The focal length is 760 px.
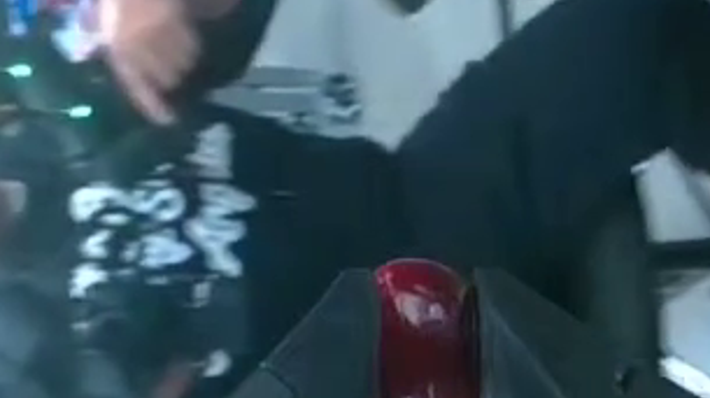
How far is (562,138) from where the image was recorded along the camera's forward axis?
0.71 metres

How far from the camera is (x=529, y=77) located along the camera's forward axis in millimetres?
731

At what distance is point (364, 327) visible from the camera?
0.09 meters

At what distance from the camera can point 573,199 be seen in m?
0.72

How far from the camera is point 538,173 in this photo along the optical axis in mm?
725

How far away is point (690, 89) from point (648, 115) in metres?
0.04

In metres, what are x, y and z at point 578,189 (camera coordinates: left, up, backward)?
(-0.213, 0.009, -0.720)

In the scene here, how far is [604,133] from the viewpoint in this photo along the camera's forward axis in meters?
0.70

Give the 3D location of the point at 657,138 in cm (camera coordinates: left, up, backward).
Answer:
(-27.8, 5.6, -69.1)

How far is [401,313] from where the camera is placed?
0.10 metres

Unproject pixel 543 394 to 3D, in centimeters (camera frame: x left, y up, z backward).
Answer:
(-1.9, -2.0, -7.7)

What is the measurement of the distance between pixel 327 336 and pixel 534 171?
66.8 cm

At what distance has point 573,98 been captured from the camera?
27.75 inches

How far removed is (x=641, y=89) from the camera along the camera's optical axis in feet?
2.24
